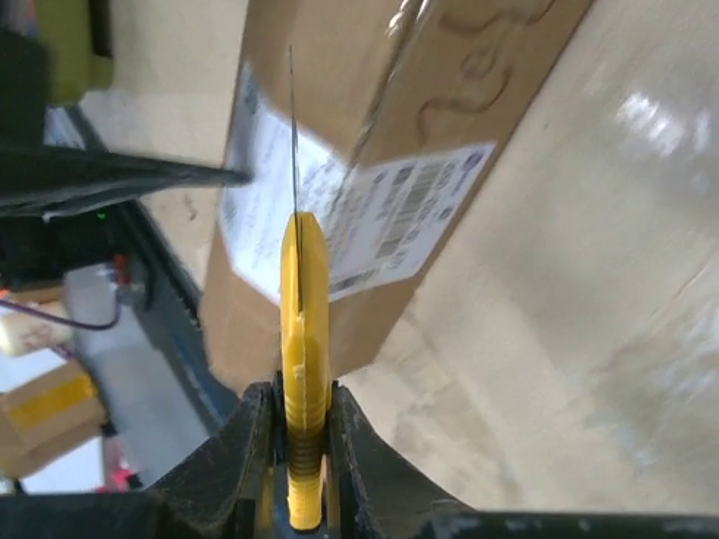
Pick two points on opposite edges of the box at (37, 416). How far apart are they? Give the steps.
Real size ≈ 13.8 cm
Endpoints: (24, 385), (55, 458)
Apparent size = sqrt((55 - 24)^2 + (458 - 385)^2) = 79 px
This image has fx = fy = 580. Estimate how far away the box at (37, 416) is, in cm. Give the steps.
Distance = focal length * real size / apparent size = 580 * 13.8 / 79 = 101.3 cm
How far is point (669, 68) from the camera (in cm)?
16.2
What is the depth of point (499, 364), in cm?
25.0
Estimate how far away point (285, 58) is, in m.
0.17
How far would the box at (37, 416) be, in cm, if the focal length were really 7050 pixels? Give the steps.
Distance = focal length * real size / apparent size = 7050 * 13.8 / 79 = 1231.5 cm
